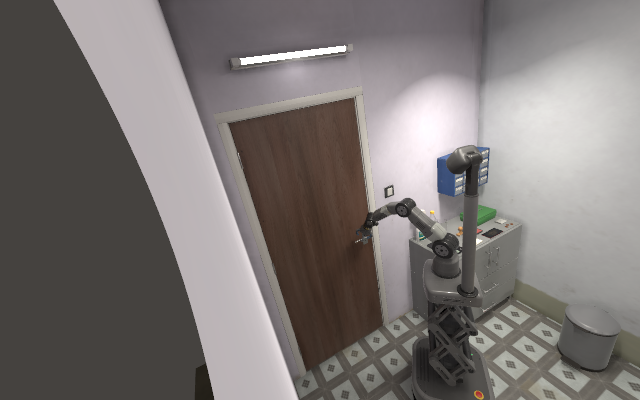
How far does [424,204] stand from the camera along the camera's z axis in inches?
80.49

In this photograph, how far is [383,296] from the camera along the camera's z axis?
2.134 m

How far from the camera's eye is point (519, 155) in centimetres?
185.6

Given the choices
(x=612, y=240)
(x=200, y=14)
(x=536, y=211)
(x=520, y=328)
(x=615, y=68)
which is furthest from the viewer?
(x=520, y=328)

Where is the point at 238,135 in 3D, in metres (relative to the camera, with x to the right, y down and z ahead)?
(-0.441, -0.349, 1.320)

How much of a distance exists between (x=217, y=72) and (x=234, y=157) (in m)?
0.416

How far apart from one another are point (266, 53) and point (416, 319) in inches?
95.24

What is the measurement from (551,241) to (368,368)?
5.616ft

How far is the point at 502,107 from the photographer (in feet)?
6.093

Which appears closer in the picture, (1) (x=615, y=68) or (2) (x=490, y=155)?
(1) (x=615, y=68)

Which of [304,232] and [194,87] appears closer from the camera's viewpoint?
[194,87]

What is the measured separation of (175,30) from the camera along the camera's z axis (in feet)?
3.559

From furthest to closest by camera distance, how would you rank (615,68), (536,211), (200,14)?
1. (536,211)
2. (615,68)
3. (200,14)

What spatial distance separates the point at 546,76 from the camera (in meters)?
1.574

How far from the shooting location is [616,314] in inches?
64.42

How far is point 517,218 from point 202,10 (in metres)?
2.558

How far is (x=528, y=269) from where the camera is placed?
81.37 inches

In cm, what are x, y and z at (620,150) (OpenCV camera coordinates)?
(171.2, -28.2, 138.9)

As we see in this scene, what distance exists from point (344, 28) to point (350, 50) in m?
0.157

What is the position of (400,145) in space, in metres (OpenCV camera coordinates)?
(0.587, -0.397, 1.776)

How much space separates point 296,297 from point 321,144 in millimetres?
1095

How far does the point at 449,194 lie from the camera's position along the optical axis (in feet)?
6.446
